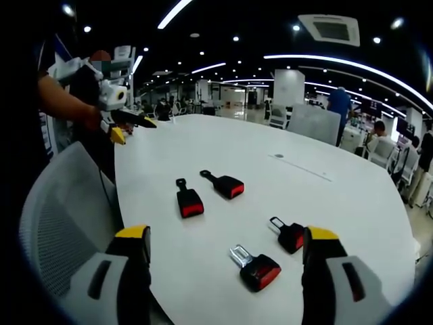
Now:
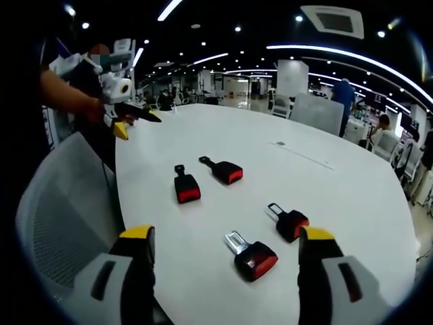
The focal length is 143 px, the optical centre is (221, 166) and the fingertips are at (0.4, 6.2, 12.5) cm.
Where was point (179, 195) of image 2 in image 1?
[182, 209]
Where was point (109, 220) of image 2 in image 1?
[110, 234]
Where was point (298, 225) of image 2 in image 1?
[299, 237]
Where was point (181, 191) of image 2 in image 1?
[184, 206]
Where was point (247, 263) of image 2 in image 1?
[253, 275]
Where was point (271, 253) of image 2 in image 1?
[275, 265]
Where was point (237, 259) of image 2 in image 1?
[242, 272]
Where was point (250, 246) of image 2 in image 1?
[255, 259]
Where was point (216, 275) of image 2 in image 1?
[222, 286]
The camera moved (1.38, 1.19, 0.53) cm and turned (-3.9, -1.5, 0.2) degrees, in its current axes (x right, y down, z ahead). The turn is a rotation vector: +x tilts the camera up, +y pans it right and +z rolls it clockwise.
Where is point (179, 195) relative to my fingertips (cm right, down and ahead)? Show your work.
Match in image 1: (182, 209)
Lens distortion: small
With the camera's turn undone = (182, 209) rotated by (3.9, 1.5, -0.2) degrees = (187, 198)
Shift in x = 187 − 179 = 8 px, too small to triangulate
Depth by eye ≈ 27.4 cm
Right of the camera ≈ -8.4 cm
Down from the camera ≈ 5.8 cm
From the fingertips = (right, down, depth) − fingertips = (-8.4, 5.8, 27.4) − (0.4, 6.2, 12.5) = (-8.8, -0.4, 14.9) cm
Is that point where the fingertips would close? no
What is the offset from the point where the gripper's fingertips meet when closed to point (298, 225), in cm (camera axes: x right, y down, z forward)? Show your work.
Match in image 1: (299, 237)
Lens distortion: too large to triangulate
Depth by eye ≈ 19.6 cm
Right of the camera ≈ 12.5 cm
Down from the camera ≈ 9.6 cm
From the fingertips = (right, down, depth) − fingertips = (12.5, 9.6, 19.6) − (0.4, 6.2, 12.5) = (12.1, 3.4, 7.1) cm
Is that point where the fingertips would close? no
